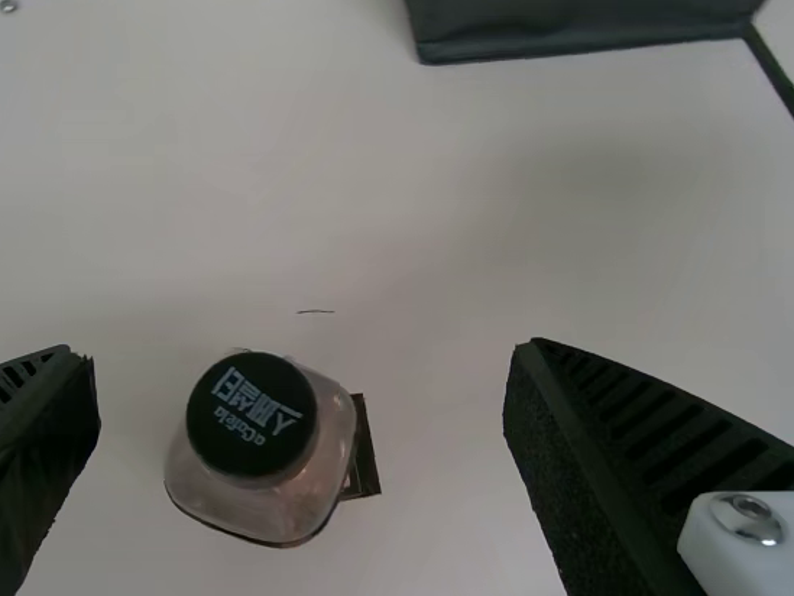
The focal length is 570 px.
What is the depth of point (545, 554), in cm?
30.8
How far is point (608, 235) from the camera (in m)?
0.39
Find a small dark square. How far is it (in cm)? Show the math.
Location: (363, 457)
Endpoints: (360, 394), (360, 498)
Apparent size = 498 - 394 = 104 px
Physical size ≈ 5.9 cm
Depth = focal length · physical size / apparent size = 570 · 5.9 / 104 = 32.3 cm
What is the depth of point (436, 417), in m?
0.34
